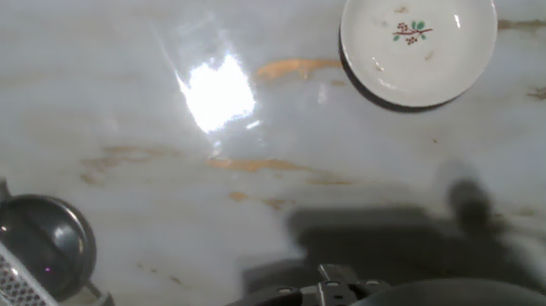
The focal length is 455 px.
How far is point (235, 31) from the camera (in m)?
0.322
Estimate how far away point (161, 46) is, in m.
0.323
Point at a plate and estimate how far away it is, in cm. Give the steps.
Location: (419, 41)
Endpoints: (340, 50), (492, 50)
Apparent size = 492 - 340 = 152 px
Real size ≈ 10.1 cm
Distance = focal length · real size / apparent size = 455 · 10.1 / 152 = 30.2 cm
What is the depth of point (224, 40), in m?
0.323
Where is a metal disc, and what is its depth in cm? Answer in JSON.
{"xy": [42, 245], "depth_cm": 32.6}
